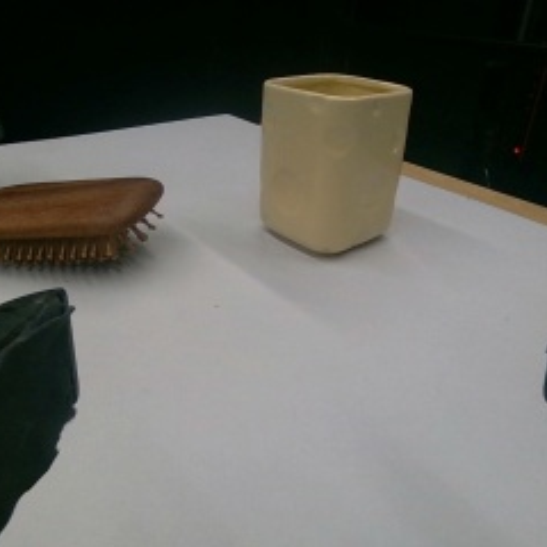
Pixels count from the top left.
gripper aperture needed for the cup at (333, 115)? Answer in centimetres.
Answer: 9.6 cm
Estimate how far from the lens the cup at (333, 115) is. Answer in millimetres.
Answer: 300 mm
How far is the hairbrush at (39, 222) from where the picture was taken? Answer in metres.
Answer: 0.307 m
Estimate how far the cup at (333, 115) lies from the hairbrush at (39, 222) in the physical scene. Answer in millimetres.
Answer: 193 mm
